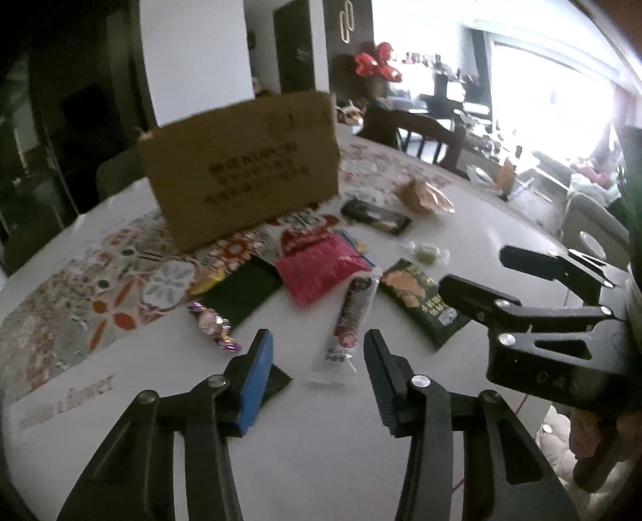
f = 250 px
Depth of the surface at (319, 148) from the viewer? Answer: 27.5 centimetres
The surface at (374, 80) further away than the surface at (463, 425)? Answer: yes
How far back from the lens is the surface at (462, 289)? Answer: 11.5 centimetres
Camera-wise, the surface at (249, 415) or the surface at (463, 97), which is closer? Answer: the surface at (249, 415)
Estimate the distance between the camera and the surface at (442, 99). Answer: 266.2 centimetres
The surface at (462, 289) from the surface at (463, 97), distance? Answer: 446.4 centimetres
